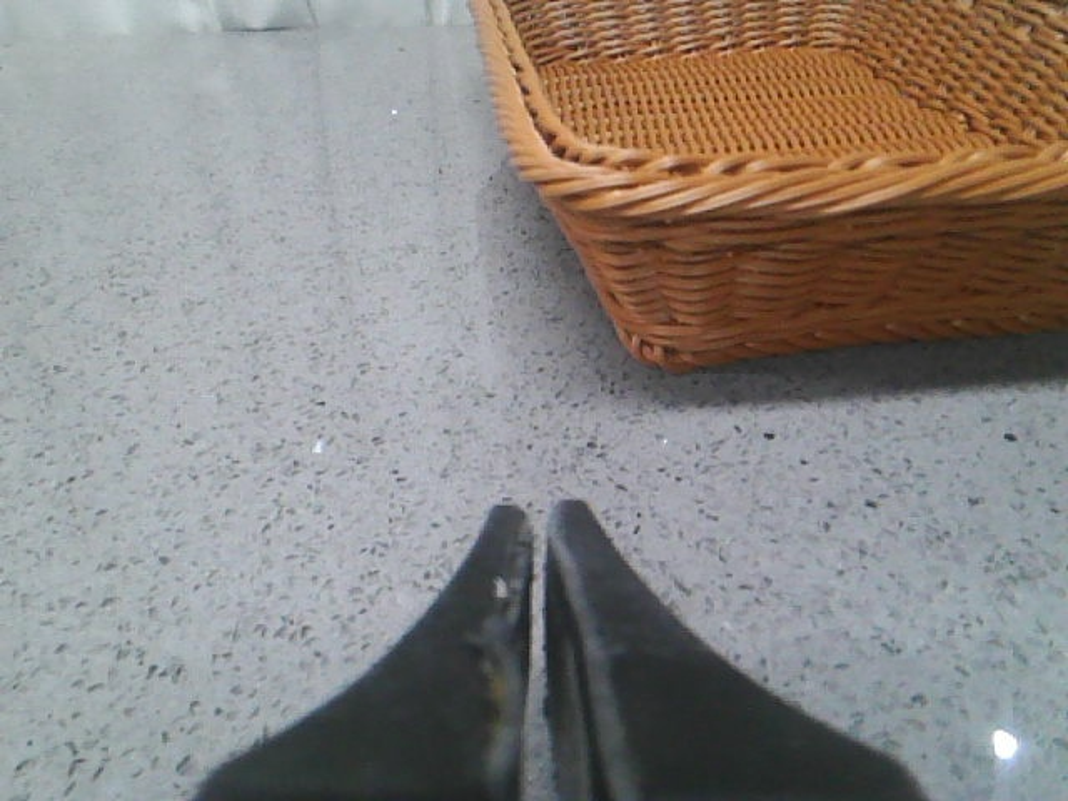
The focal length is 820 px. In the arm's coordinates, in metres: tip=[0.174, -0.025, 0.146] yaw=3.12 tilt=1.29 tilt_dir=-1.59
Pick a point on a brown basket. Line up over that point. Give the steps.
Brown basket: at (785, 176)
Spot straight below the gripper: (527, 756)
Gap right in the picture ≈ 0.051 m
Gap up in the picture ≈ 0.086 m
Picture right, in the arm's axes = (cos(yaw), sin(yaw)) = (cos(3.12), sin(3.12)) = (-1.000, 0.022)
Picture up, in the arm's axes = (-sin(yaw), cos(yaw)) = (-0.022, -1.000)
Move = gap right * picture right + gap up * picture up = 0.051 * (-1.000, 0.022) + 0.086 * (-0.022, -1.000) = (-0.053, -0.085) m
New position = tip + move = (0.174, -0.025) + (-0.053, -0.085) = (0.121, -0.110) m
Distance to move = sqrt((-0.053)^2 + (-0.085)^2) = 0.100 m
Already lined up (within 0.02 m)? 0.100 >= 0.02, so no
